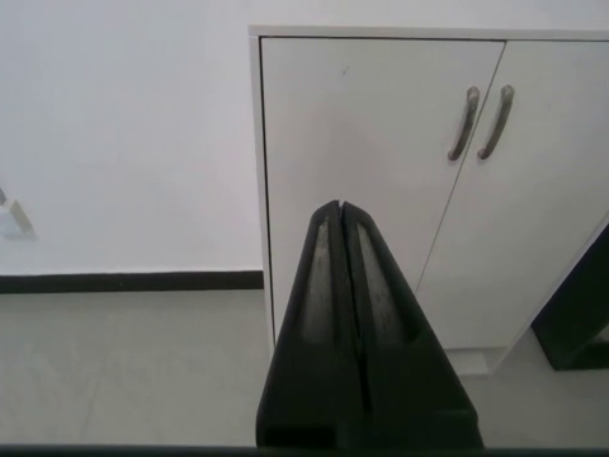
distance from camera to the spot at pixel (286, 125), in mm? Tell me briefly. In camera coordinates, the spot at pixel (286, 125) has a depth of 406 millimeters.
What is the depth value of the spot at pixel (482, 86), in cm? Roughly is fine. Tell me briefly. The spot at pixel (482, 86) is at a depth of 40 centimeters.
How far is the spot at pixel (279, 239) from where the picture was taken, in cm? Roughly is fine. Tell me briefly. The range from the camera to the spot at pixel (279, 239) is 52 centimeters.
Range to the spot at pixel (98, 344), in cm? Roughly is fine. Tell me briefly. The camera is separated from the spot at pixel (98, 344) by 89 centimeters.
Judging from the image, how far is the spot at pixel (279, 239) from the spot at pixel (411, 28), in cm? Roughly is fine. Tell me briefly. The spot at pixel (279, 239) and the spot at pixel (411, 28) are 27 centimeters apart.
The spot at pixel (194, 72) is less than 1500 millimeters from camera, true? Yes.
